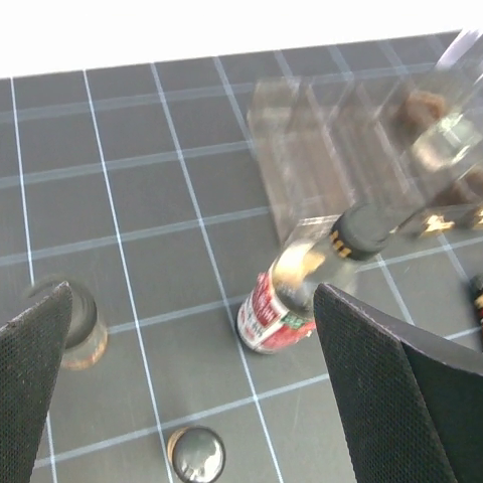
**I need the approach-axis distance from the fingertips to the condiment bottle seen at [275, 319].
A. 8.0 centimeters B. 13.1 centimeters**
A. 8.0 centimeters

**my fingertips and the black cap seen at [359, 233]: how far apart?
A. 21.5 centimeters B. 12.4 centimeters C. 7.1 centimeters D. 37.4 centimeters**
B. 12.4 centimeters

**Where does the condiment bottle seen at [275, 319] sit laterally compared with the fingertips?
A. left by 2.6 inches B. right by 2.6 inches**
B. right by 2.6 inches

